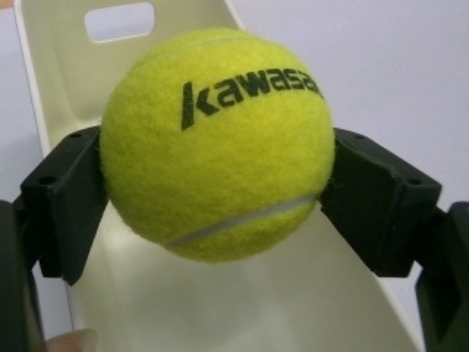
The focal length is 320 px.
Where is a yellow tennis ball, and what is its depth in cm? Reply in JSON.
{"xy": [216, 143], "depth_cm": 7.4}
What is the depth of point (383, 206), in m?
0.079
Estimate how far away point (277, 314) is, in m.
0.177
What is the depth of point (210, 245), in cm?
8.4
